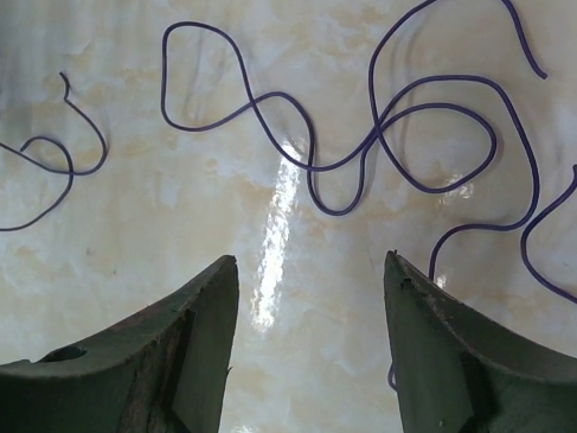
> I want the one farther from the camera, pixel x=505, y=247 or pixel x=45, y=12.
Pixel x=45, y=12.
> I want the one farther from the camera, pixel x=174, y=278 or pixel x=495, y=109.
Pixel x=174, y=278.
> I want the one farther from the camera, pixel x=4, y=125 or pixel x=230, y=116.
Pixel x=4, y=125.
